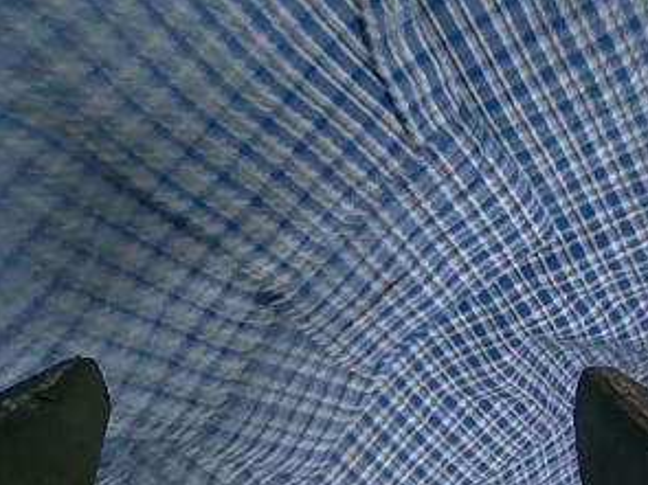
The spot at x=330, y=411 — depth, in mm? Approximately 232 mm
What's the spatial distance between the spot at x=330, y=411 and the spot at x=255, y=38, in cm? Approximately 10.1 cm
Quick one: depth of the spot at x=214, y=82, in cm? Approximately 18.5 cm
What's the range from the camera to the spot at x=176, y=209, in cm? Approximately 19.3 cm
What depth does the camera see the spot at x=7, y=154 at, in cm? Approximately 17.3 cm
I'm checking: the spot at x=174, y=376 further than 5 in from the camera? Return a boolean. True
